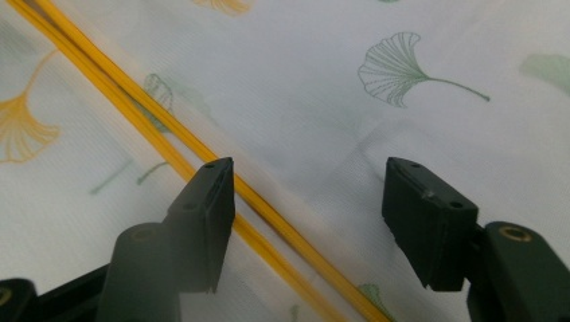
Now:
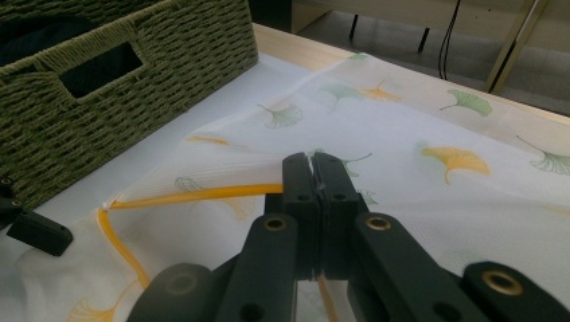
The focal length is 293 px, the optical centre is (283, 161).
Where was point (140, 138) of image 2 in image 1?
out of view
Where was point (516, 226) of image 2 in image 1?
out of view
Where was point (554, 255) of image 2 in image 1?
out of view
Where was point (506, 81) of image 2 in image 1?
out of view
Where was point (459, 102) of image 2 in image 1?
out of view
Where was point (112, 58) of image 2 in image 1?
out of view
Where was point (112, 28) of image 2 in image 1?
out of view
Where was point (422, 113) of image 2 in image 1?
out of view
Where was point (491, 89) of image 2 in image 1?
out of view
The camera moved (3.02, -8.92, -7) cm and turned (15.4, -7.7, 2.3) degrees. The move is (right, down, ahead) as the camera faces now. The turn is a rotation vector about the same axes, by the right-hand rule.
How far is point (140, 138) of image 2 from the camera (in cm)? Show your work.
In image 1: out of view, so can't triangulate
Estimated depth ≈ 33.7 cm
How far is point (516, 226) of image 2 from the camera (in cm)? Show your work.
In image 1: out of view, so can't triangulate
Estimated depth ≈ 22.0 cm
